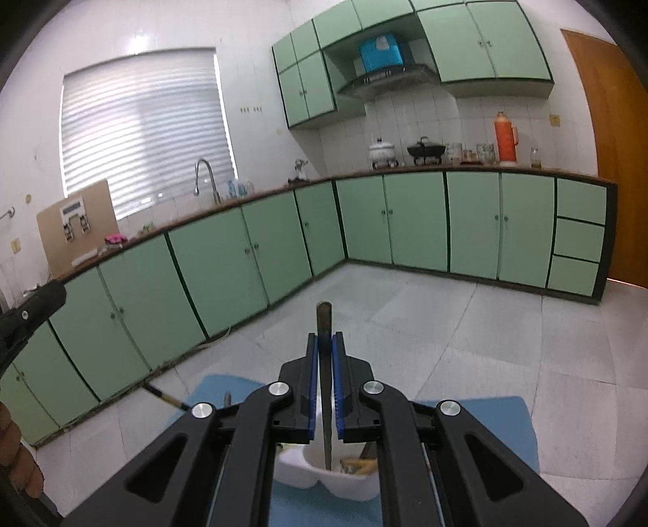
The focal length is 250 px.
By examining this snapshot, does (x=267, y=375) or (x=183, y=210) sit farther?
(x=183, y=210)

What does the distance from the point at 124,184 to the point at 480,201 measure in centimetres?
237.6

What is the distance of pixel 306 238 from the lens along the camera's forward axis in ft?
6.15

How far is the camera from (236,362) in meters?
1.25

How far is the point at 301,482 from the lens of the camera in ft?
0.72

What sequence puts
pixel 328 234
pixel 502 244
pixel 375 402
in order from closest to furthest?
pixel 375 402 → pixel 502 244 → pixel 328 234

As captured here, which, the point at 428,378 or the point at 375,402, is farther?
the point at 428,378

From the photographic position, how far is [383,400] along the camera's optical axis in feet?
0.25

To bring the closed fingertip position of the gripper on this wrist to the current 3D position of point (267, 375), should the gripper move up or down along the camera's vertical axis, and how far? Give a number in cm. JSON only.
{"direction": "down", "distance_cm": 45.1}

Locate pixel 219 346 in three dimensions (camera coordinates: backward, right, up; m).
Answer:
(-1.407, -0.652, -0.439)

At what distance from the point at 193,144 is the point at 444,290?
7.051ft

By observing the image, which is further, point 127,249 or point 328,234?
point 328,234

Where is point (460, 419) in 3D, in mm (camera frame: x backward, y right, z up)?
(-62, 44, -47)

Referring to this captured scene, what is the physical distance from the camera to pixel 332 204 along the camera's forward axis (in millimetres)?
2036

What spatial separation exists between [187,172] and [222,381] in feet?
5.74

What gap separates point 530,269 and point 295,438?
5.614ft

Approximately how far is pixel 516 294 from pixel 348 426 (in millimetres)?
1724

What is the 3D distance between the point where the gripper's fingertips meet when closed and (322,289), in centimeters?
176.4

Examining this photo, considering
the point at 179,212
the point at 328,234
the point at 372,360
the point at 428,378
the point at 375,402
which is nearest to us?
the point at 375,402

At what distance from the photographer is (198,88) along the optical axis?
1.43 meters

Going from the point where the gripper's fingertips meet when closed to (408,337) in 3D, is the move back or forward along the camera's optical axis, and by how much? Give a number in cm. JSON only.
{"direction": "forward", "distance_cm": 107.0}

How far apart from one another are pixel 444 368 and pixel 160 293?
1.48 meters

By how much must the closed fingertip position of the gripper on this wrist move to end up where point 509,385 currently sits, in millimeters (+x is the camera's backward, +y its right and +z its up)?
(-606, 760, -413)

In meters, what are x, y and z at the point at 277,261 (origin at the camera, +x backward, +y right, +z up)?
(-1.699, -0.324, 0.102)

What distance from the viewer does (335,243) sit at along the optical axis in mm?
2136

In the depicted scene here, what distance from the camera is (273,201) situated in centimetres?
159.9

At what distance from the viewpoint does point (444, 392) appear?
2.725ft
